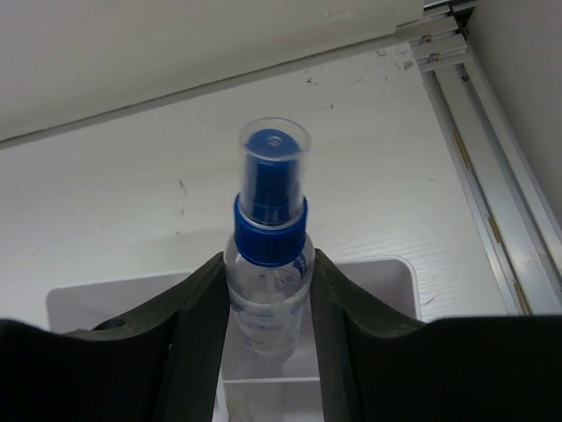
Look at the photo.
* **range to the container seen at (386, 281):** 16.1 centimetres.
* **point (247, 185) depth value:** 10.1 centimetres.
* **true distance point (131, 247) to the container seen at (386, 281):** 27.3 centimetres.
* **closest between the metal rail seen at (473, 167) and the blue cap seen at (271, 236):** The blue cap.
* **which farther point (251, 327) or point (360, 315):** Point (251, 327).
